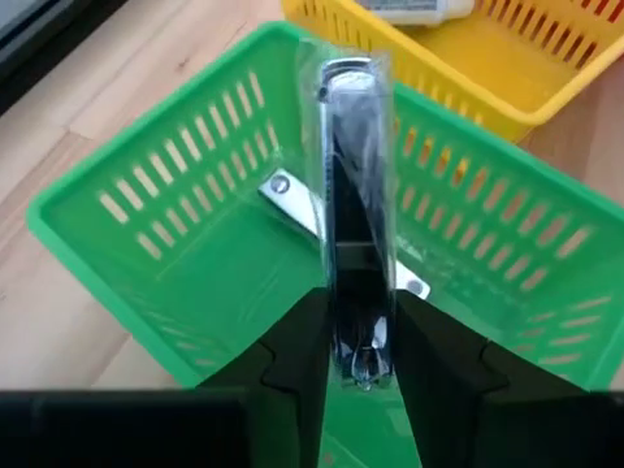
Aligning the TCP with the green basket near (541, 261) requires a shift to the right.
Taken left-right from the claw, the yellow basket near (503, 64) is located 8.5 cm to the right.
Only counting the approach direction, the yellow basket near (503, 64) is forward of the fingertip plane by 14.3 cm.
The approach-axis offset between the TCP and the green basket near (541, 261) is 3.7 cm.
